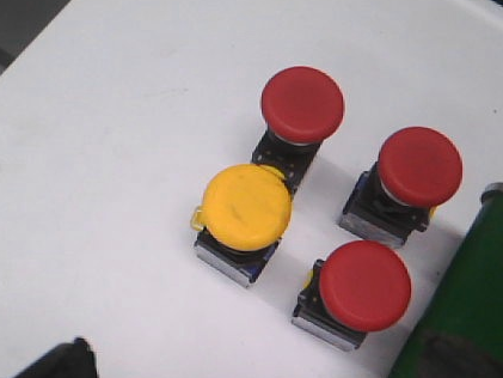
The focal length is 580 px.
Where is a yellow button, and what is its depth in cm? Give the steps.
Location: (246, 206)
Edge pixels: (201, 207), (290, 207)
Span in the image = 290 - 201 = 89 px
Actual span ~ 3.8 cm
Depth = focal length * actual span / span in the image = 580 * 3.8 / 89 = 24.8 cm
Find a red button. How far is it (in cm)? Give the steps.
Location: (366, 287)
Edge pixels: (319, 285), (410, 285)
Span in the image = 410 - 319 = 91 px
Actual span ~ 3.8 cm
Depth = focal length * actual span / span in the image = 580 * 3.8 / 91 = 24.2 cm
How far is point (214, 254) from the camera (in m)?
0.291
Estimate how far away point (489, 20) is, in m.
0.380
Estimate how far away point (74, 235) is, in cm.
31.4
